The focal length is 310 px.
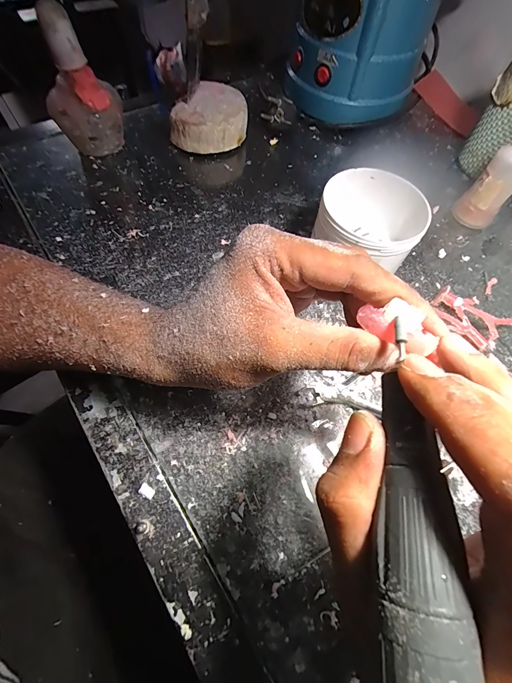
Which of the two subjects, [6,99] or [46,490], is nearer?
[46,490]

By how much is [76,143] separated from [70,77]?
0.068 metres

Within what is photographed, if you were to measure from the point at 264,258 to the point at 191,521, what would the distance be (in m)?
0.174

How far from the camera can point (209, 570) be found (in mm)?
194

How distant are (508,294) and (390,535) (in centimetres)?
31.9

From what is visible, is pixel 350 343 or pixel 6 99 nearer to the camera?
pixel 350 343

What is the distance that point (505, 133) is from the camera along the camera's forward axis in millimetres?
337

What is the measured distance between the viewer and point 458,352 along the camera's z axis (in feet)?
0.422

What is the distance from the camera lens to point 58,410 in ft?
1.576

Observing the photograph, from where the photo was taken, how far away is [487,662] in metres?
0.083

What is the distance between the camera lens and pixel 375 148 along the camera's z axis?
412 millimetres

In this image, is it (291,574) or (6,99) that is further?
(6,99)

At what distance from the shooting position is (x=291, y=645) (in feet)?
0.591

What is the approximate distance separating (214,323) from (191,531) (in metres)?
0.146

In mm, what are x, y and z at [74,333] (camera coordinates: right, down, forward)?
(-108, -5, 185)

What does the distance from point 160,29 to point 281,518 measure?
87.8 centimetres

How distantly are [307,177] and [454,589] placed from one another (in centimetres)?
39.0

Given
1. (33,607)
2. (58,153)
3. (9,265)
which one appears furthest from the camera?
(58,153)

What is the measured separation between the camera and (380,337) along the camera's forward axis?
0.135m

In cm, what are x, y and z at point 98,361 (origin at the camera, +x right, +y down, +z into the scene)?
(-9.4, 1.2, 18.7)

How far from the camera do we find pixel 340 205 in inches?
10.91

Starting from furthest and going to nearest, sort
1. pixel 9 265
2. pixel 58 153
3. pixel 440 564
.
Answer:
pixel 58 153 > pixel 9 265 > pixel 440 564

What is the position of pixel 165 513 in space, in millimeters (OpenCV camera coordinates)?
(-60, 115, 206)
